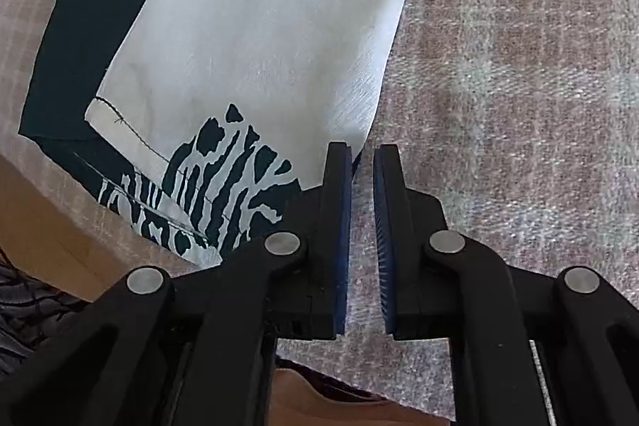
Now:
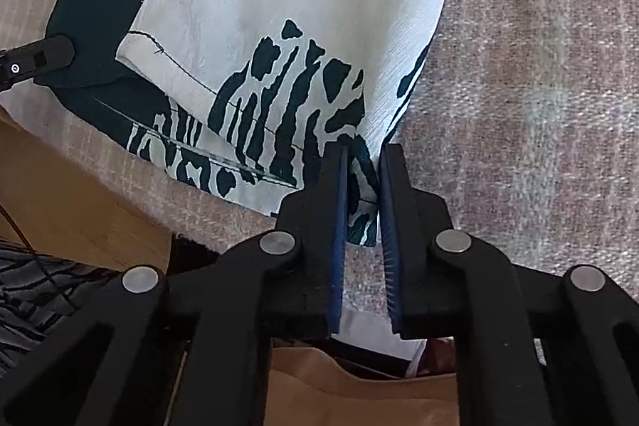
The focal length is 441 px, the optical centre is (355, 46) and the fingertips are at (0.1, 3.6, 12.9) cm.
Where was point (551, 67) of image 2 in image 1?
[462, 175]
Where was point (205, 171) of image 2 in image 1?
[165, 232]
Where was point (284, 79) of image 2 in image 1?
[226, 159]
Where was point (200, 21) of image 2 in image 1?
[155, 93]
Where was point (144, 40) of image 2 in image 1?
[106, 107]
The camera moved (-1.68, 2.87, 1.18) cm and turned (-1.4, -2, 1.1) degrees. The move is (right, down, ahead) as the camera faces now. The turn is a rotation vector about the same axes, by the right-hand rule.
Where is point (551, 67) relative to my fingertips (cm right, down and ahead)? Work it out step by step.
Same point in image 1: (462, 175)
Lens distortion: large, but it has little effect on this depth
Corrected for the turn = (462, 175) rotated by (1.4, 2, -1.1) degrees = (480, 162)
Shift in y = 162 - 67 = 95 px
Pixels from centre = 162 - 46 = 116 px
Depth = (focal length · move down - pixels from centre · move ahead) / shift = (441 · 2.87 - 116 · 1.18) / 95 = (1265.67 - 136.88) / 95 = 1128.79 / 95 = 11.9 cm
Right of the camera ≈ 5.7 cm
Down from the camera ≈ 0.6 cm
From the fingertips = (right, down, depth) - fingertips = (5.7, 0.6, 11.9) - (0.1, 3.6, 12.9) = (5.6, -3.0, -1.0) cm
Between the fingers? no
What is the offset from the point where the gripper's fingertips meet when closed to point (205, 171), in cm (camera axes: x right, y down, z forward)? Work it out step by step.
Same point in image 1: (165, 232)
Lens distortion: too large to triangulate
Estimated depth ≈ 15.2 cm
Right of the camera ≈ -5.6 cm
Down from the camera ≈ 4.7 cm
From the fingertips = (right, down, depth) - fingertips = (-5.6, 4.7, 15.2) - (0.1, 3.6, 12.9) = (-5.7, 1.1, 2.3) cm
Between the fingers? no
